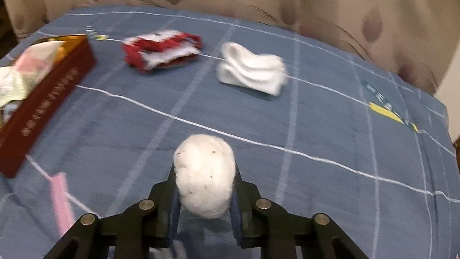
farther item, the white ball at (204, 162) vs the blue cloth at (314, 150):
the blue cloth
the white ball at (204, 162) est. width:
3.0 cm
